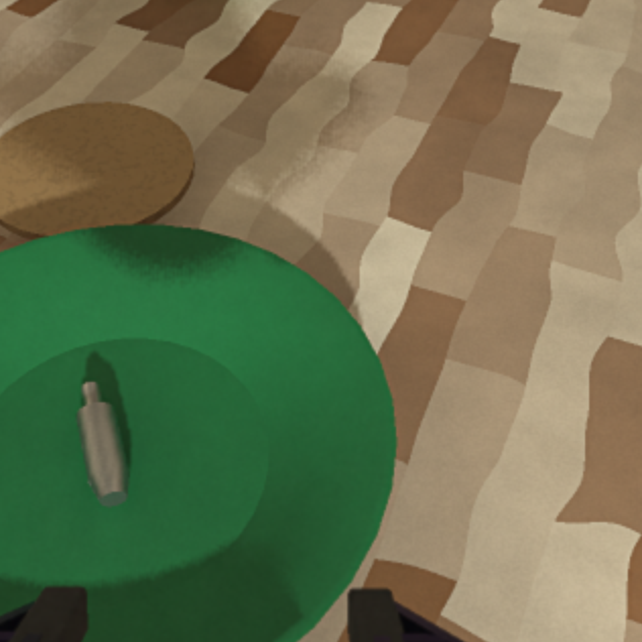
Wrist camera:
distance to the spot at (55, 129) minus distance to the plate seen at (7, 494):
0.112 m.
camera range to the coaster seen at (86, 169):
0.308 m.
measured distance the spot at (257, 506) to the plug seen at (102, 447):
0.046 m.
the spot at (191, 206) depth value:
0.301 m.
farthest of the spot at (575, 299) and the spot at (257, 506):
The spot at (575, 299).
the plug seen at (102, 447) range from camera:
0.210 m.
